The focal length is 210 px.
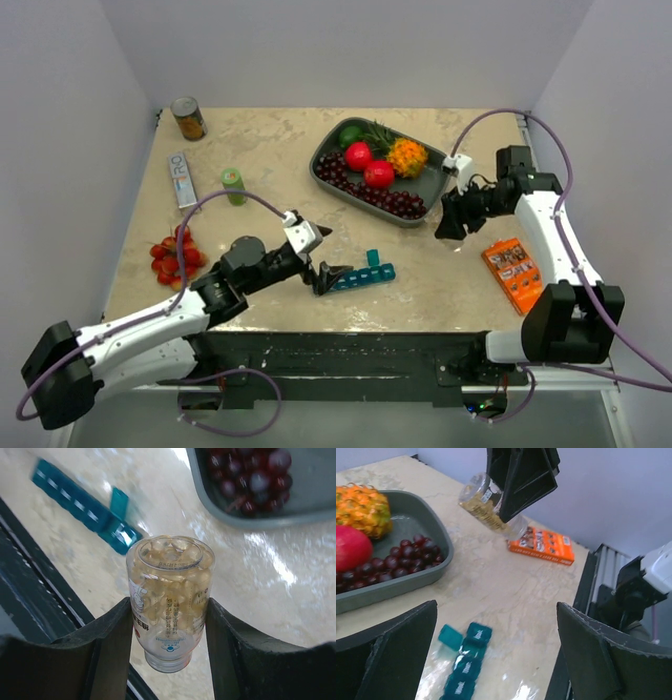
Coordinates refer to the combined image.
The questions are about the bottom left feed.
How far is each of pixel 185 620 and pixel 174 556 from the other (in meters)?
0.037

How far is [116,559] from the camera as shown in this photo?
0.325 m

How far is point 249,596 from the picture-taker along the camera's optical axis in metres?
0.277

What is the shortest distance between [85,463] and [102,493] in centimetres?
5.5

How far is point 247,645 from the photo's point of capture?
68mm

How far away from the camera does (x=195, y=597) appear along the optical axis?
10.8cm

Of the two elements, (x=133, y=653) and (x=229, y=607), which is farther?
(x=133, y=653)

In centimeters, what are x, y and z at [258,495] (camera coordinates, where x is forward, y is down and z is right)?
(20.8, -8.3, 8.8)

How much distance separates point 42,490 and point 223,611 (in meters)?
0.341

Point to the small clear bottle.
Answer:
(169, 621)

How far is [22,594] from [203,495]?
0.375m

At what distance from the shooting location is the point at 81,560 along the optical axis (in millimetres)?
344

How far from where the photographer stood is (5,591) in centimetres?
39.3

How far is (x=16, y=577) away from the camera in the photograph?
38.4 centimetres

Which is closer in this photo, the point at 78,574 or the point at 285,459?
the point at 285,459

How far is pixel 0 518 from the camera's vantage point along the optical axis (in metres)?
0.380

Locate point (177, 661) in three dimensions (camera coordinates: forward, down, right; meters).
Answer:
(0.142, 0.058, 0.004)

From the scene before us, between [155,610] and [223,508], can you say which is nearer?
[155,610]
